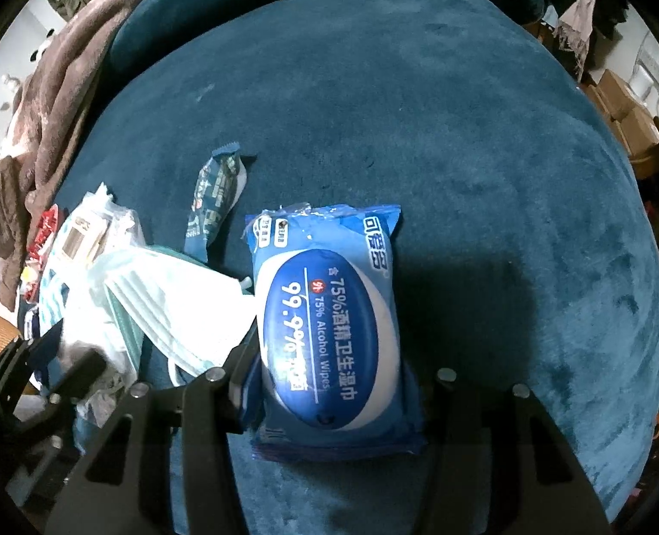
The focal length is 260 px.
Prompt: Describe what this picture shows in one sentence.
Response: A black gripper reaches over a dark teal plush cushion that has a blue and white pack of alcohol wipes, a slim dark blue packet, a pale face mask and some clear plastic packaging on it, with a brown blanket off to the left.

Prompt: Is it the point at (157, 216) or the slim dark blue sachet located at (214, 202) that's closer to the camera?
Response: slim dark blue sachet located at (214, 202)

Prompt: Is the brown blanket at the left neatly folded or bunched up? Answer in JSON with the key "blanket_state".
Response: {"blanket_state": "bunched up"}

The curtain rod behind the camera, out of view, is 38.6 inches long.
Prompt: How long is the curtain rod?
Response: 38.6 inches

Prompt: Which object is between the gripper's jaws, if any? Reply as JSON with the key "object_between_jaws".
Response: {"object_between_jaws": "blue and white pack of alcohol wipes"}

